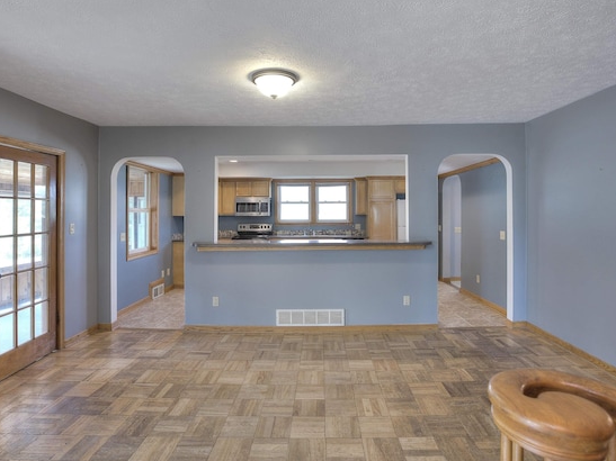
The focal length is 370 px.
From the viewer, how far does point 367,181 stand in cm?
705

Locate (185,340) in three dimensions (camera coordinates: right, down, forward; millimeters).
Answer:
(-1361, 1222, 4132)

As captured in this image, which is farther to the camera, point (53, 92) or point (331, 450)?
point (53, 92)

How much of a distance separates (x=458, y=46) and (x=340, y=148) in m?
2.10

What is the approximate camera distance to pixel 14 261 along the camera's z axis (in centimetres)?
332

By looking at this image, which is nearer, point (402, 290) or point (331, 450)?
point (331, 450)

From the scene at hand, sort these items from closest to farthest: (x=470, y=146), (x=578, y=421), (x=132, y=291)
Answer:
1. (x=578, y=421)
2. (x=470, y=146)
3. (x=132, y=291)

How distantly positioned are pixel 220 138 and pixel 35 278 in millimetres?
2348

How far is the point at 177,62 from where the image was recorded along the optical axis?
264 cm

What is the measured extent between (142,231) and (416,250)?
4.43 meters

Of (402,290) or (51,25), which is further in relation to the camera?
(402,290)

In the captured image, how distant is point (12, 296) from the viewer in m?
3.32

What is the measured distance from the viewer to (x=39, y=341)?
3.63m

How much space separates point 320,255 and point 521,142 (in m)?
2.73

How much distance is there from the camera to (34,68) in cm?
275

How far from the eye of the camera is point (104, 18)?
2.09m

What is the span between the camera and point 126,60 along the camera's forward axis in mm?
2613

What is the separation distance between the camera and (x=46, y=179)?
372 centimetres

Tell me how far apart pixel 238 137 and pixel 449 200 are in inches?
198

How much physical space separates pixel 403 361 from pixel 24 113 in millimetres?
4152

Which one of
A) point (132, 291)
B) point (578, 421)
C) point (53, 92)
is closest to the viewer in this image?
point (578, 421)

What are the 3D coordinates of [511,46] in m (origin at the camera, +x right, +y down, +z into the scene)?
(1.31, -1.19, 2.35)

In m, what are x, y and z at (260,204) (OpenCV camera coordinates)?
(-0.91, -0.51, 7.16)
